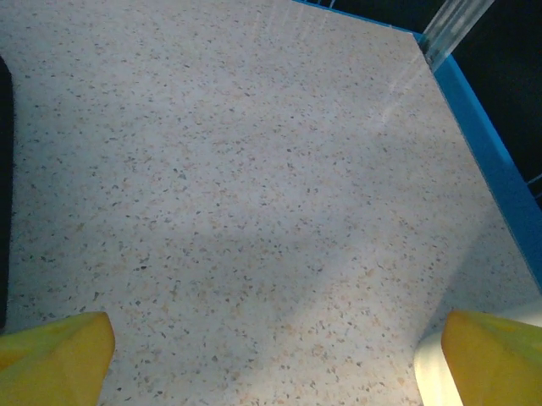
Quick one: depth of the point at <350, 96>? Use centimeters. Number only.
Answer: 33.7
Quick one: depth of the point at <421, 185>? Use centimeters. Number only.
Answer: 30.0
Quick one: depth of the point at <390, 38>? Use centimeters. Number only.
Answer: 43.1
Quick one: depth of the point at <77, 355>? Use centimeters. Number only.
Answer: 7.8
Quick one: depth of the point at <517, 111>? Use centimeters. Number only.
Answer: 38.7
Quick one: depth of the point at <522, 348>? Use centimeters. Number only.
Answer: 6.8
